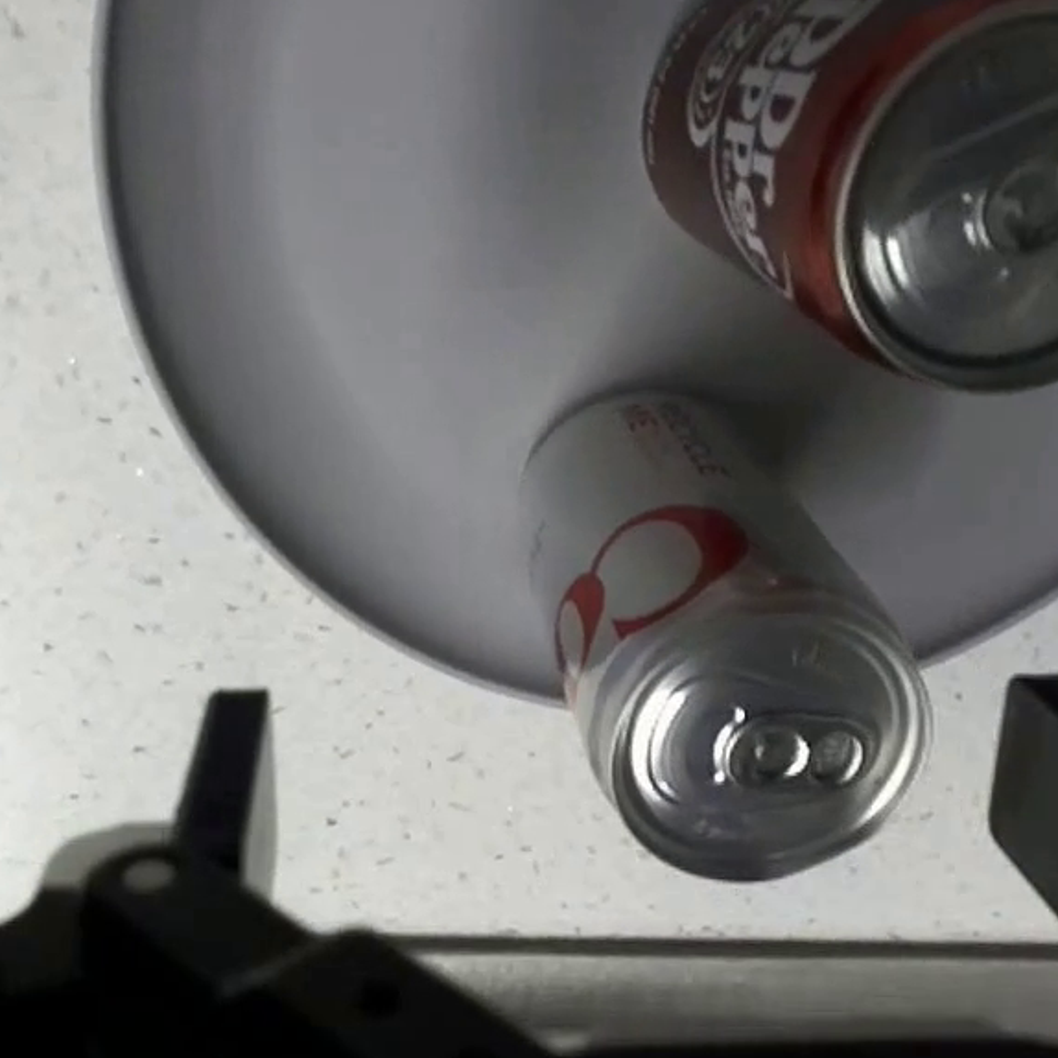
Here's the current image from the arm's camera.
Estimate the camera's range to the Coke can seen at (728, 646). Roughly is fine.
About 21 cm from the camera.
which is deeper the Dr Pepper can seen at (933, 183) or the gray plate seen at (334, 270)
The gray plate, by depth.
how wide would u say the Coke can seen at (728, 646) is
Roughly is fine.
Close to 5 cm.
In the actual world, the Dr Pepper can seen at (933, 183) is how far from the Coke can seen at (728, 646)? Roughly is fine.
Somewhere around 7 cm.
